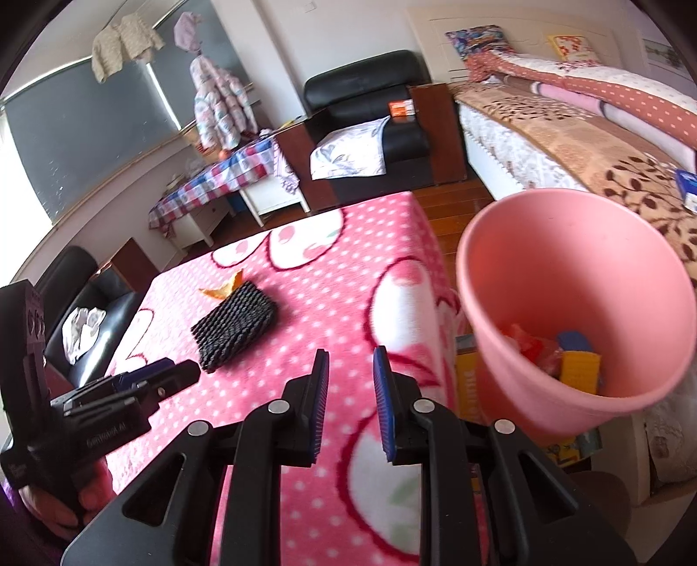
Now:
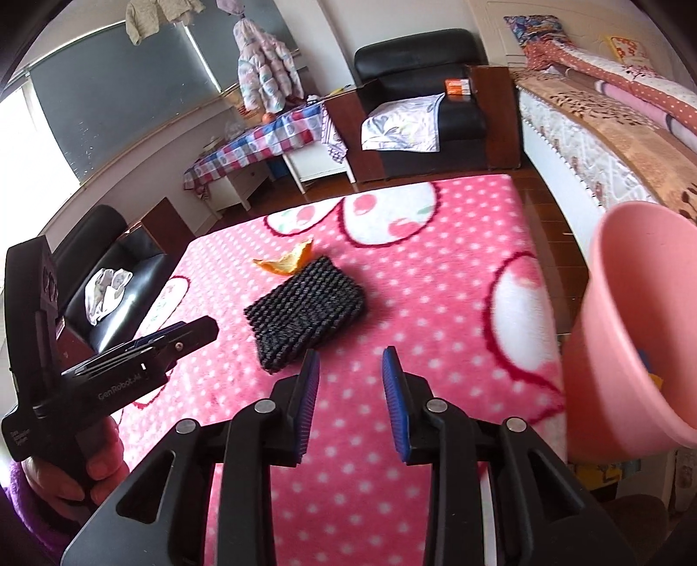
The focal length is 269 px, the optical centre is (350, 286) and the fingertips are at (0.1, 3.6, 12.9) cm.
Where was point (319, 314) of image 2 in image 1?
[242, 325]
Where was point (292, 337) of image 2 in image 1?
[221, 343]
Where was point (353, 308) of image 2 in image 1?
[265, 318]
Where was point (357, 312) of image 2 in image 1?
[268, 321]
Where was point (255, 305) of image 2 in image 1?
[198, 324]
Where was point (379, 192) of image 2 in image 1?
[297, 222]
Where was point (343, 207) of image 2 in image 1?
[270, 239]
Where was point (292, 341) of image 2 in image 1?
[221, 346]
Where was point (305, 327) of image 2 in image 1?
[231, 335]
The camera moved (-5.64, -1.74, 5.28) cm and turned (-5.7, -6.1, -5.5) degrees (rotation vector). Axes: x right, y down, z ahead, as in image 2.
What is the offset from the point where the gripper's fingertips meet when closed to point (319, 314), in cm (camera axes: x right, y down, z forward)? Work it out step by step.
Match in image 1: (242, 325)
Lens distortion: too large to triangulate
Depth: about 20.1 cm
Right of the camera = (x - centre x) * depth / focal length = (319 - 350) * 20.1 / 269 = -2.3 cm
Down from the camera = (y - centre y) * depth / focal length = (314 - 286) * 20.1 / 269 = 2.1 cm
Offset = (right, down, depth) - fingertips = (-2.3, 2.1, 20.1) - (0.1, 3.6, 12.9) = (-2.4, -1.5, 7.2) cm
Between the fingers? no
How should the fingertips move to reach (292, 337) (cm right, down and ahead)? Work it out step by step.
Match in image 1: (221, 343)
Lens distortion: too large to triangulate
Depth: about 19.0 cm
Right of the camera = (x - centre x) * depth / focal length = (292 - 350) * 19.0 / 269 = -4.1 cm
Down from the camera = (y - centre y) * depth / focal length = (337 - 286) * 19.0 / 269 = 3.6 cm
Offset = (right, down, depth) - fingertips = (-4.1, 3.6, 19.0) - (0.1, 3.6, 12.9) = (-4.2, 0.0, 6.1) cm
Between the fingers? no
